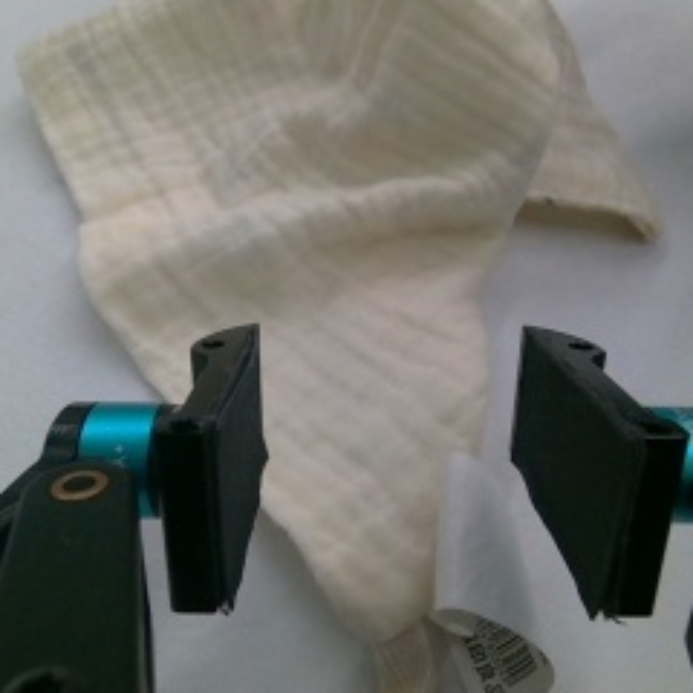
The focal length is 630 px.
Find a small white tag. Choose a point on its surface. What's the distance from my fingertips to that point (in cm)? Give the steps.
Where the fingertips would meet: at (383, 388), depth ≈ 11.4 cm
Small white tag: at (500, 662), depth ≈ 10.7 cm
Forward = object depth - fingertip depth = 10.7 - 11.4 = -0.7 cm
Right of the fingertips ≈ 2.0 cm
Down from the fingertips ≈ 4.7 cm
Distance = sqrt(forward^2 + right^2 + down^2) = sqrt((-0.7)^2 + 2.0^2 + 4.7^2) = 5.2 cm
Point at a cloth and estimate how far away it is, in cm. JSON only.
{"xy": [310, 145], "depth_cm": 18.7}
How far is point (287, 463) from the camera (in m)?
0.136
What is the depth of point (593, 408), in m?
0.079
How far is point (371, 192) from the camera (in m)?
0.175
